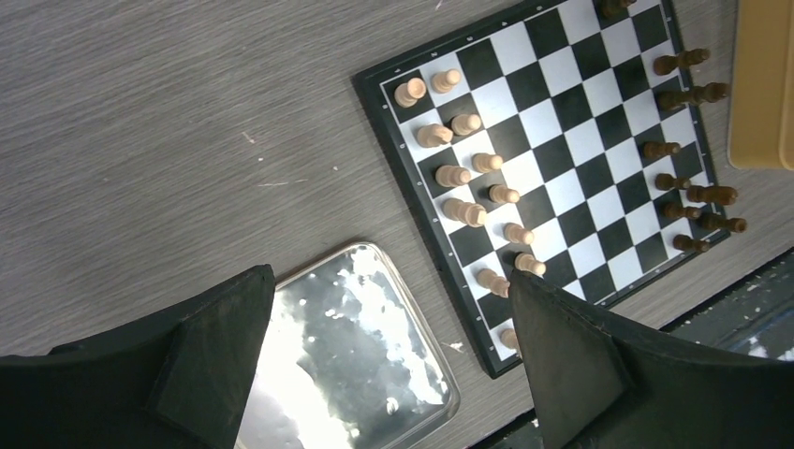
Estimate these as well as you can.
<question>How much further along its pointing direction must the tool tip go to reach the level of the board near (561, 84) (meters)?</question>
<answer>about 0.221m</answer>
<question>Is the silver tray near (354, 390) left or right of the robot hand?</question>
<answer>left</answer>
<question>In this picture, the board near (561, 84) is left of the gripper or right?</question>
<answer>right</answer>
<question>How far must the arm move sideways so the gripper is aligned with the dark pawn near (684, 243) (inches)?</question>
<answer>right by 10.7in</answer>
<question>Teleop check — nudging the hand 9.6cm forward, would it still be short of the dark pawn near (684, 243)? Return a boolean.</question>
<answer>true</answer>
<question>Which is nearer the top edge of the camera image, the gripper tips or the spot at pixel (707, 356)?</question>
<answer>the gripper tips</answer>
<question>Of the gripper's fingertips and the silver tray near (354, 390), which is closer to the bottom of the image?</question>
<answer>the silver tray near (354, 390)</answer>
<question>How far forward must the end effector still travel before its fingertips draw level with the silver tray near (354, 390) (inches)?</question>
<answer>about 1.2in</answer>
